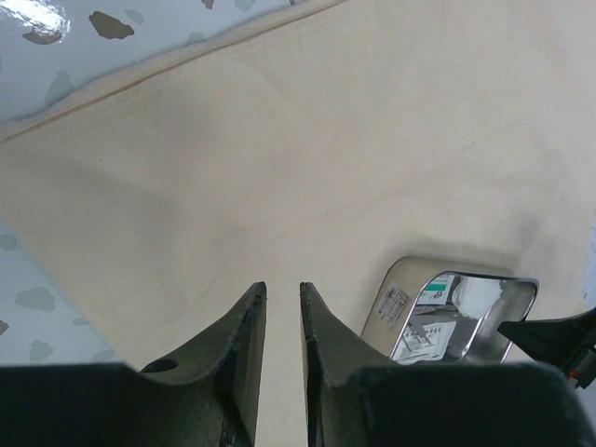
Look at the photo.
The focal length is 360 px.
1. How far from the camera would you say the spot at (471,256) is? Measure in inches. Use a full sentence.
The estimated depth of the spot at (471,256) from the camera is 16.2 inches.
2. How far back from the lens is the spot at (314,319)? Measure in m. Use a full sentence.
From where the picture was taken, the spot at (314,319) is about 0.101 meters away.
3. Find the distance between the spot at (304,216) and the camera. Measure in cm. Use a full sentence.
In camera coordinates, the spot at (304,216) has a depth of 27.3 centimeters.
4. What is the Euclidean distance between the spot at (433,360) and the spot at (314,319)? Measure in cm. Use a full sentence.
The distance separating the spot at (433,360) and the spot at (314,319) is roughly 40.7 centimeters.
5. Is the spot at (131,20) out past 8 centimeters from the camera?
yes
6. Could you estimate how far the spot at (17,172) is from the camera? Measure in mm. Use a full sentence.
The spot at (17,172) sits 177 millimeters from the camera.
